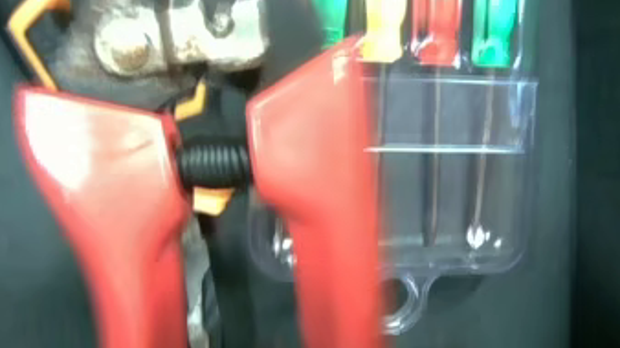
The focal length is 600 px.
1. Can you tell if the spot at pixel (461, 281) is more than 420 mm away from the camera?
no
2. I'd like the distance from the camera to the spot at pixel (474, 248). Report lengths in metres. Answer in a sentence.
The spot at pixel (474, 248) sits 0.164 m from the camera.
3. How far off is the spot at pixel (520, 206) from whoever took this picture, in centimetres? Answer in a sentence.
Relative to the camera, the spot at pixel (520, 206) sits at a depth of 16.6 cm.
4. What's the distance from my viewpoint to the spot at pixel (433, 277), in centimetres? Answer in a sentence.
The estimated depth of the spot at pixel (433, 277) from the camera is 16.5 cm.
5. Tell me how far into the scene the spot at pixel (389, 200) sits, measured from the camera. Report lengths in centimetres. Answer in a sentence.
The camera sees the spot at pixel (389, 200) at a depth of 15.7 cm.
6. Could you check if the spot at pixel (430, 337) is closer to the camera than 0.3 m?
yes
